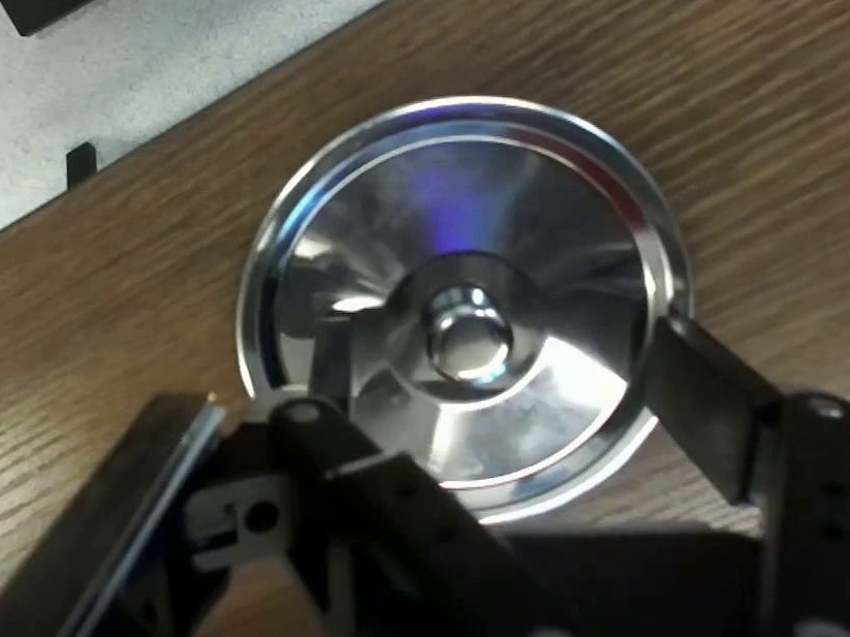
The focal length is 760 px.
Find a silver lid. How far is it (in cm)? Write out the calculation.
Position in the image: (471, 221)
Endpoints: (285, 189), (631, 372)
Size in the image = sqrt((631 - 285)^2 + (372 - 189)^2) = 391 px
Actual size: about 8.7 cm
Distance = focal length * actual size / size in the image = 760 * 8.7 / 391 = 16.9 cm
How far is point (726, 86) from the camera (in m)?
0.161
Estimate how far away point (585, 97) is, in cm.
16.1
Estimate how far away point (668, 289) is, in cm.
16.7
